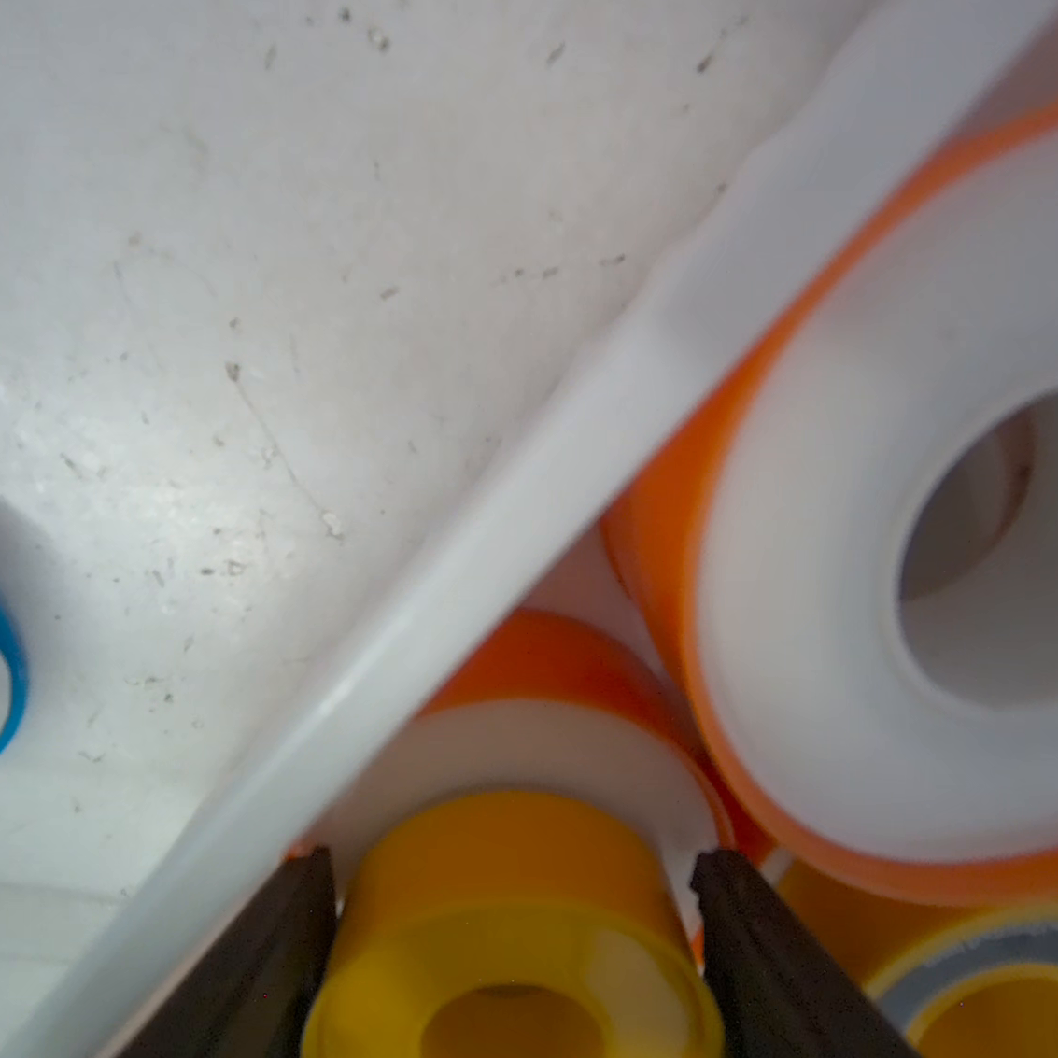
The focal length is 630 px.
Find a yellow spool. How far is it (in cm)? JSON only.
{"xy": [452, 929], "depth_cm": 7.5}
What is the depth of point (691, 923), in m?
0.10
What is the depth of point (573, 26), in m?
0.09
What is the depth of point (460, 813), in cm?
8.6
